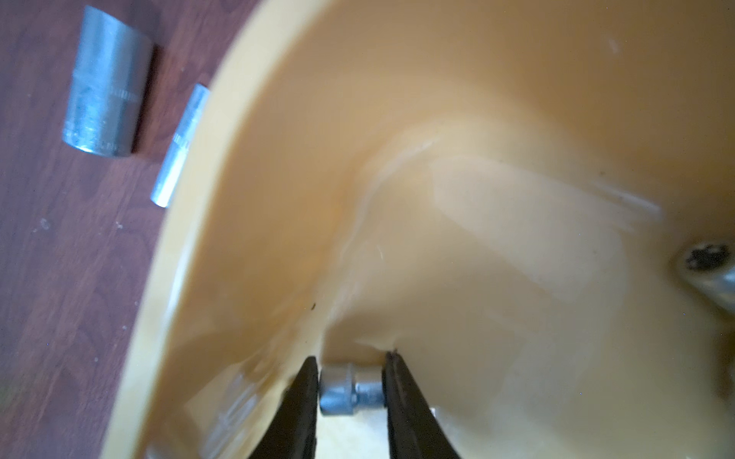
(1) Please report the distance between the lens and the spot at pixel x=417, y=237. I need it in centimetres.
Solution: 9
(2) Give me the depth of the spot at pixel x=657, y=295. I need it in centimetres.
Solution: 8
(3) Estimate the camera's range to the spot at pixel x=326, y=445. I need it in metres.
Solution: 0.10
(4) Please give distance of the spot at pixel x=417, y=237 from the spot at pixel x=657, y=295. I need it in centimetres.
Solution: 7
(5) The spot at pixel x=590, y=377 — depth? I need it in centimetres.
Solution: 8
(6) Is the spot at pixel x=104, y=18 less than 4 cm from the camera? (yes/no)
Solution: no
